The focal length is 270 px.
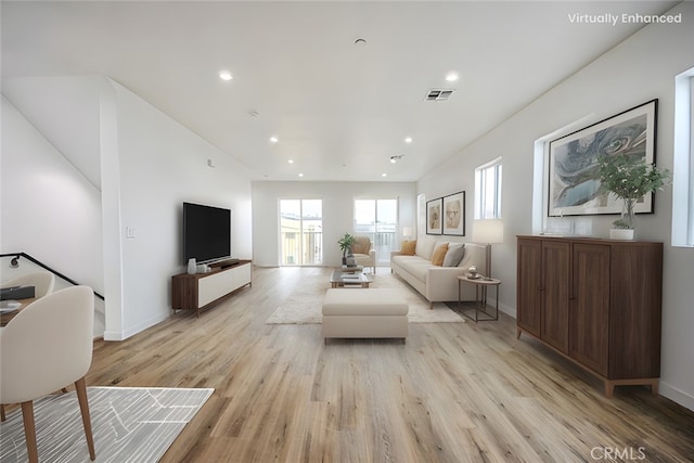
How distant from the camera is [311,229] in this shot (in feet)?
27.8

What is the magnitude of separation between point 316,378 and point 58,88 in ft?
13.0

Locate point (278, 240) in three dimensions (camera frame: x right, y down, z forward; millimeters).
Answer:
(-2129, 268, 8320)

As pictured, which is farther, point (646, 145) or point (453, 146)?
point (453, 146)

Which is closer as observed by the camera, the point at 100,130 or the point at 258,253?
the point at 100,130

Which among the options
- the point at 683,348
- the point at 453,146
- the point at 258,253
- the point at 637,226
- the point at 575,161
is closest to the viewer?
the point at 683,348

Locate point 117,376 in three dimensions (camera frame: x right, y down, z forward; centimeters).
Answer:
(-189, 120, 221)

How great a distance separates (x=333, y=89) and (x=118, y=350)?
3.42 metres

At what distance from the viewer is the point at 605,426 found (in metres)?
1.65

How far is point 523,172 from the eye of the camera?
3.43 meters

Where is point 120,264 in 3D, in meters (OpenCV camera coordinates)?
(-2.44, 0.35, 2.90)

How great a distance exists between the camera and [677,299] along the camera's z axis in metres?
1.81

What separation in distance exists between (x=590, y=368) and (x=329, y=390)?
1975mm

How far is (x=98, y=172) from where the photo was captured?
3.41 meters

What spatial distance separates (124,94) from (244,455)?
141 inches

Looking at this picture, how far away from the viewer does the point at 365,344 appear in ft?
9.36

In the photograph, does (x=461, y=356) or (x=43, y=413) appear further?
(x=461, y=356)

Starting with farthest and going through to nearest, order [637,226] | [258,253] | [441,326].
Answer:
[258,253] → [441,326] → [637,226]

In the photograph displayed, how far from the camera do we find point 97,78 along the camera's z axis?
8.98 ft

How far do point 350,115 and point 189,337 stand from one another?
10.8 ft

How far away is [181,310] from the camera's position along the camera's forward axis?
3941mm

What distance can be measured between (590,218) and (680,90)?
3.53ft

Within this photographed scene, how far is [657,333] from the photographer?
1886 millimetres
